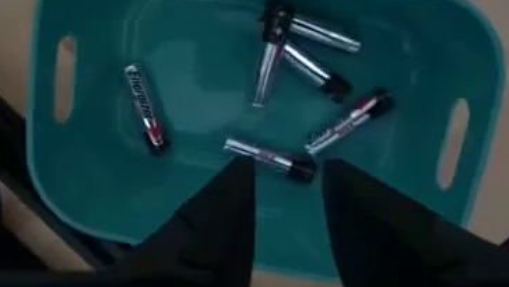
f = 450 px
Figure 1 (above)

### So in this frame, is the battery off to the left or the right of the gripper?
Left

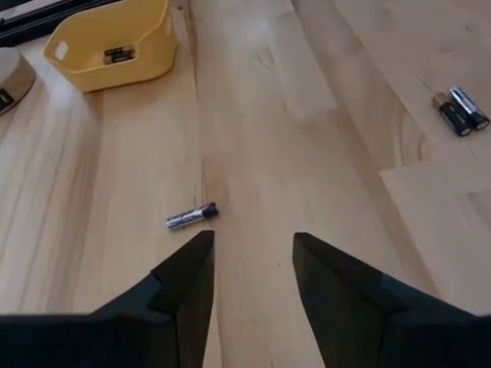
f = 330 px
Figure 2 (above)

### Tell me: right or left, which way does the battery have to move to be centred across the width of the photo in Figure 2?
Left

